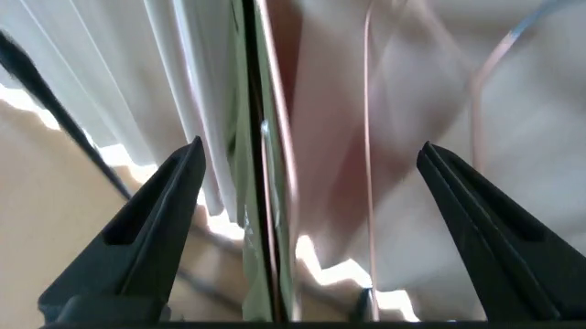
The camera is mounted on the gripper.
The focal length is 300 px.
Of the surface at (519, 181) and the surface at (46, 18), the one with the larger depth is the surface at (46, 18).
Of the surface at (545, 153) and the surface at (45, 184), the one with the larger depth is the surface at (45, 184).
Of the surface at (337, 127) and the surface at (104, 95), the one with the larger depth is the surface at (104, 95).
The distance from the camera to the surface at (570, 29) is 28.6 centimeters.
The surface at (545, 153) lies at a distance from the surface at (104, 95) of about 85.9 centimeters.
